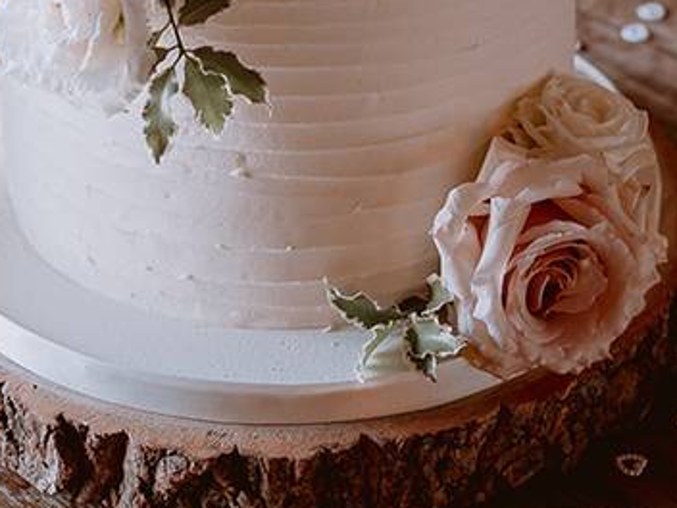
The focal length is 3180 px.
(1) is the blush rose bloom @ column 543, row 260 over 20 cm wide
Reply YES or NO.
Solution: NO.
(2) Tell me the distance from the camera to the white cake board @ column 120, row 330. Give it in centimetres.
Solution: ~135 cm.
